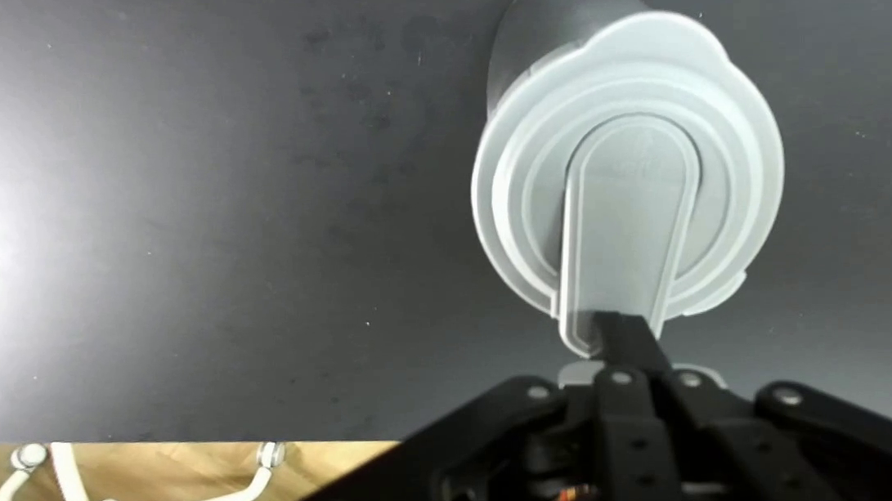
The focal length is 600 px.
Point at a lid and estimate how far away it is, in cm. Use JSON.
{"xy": [629, 176], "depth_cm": 16.4}
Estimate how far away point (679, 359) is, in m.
0.498
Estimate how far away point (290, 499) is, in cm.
164.7
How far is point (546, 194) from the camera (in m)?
0.169
